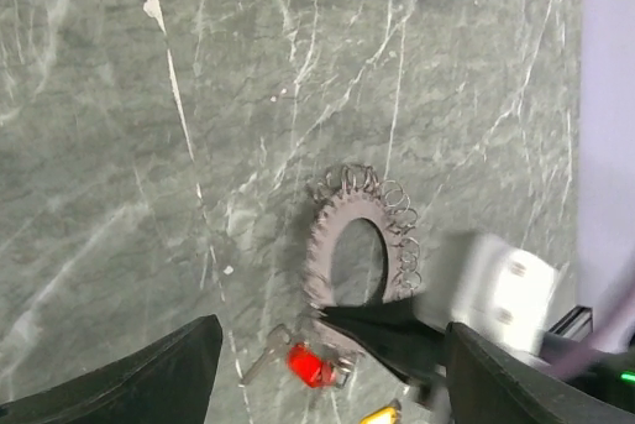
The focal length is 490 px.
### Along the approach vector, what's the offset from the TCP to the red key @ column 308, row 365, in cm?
about 10.2 centimetres

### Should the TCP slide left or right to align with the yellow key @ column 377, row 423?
right

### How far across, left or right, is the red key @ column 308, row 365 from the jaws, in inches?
1.1 inches left

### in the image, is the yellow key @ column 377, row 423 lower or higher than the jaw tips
lower

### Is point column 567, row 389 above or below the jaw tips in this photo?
below

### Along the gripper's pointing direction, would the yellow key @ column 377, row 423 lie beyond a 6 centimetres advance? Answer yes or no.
yes

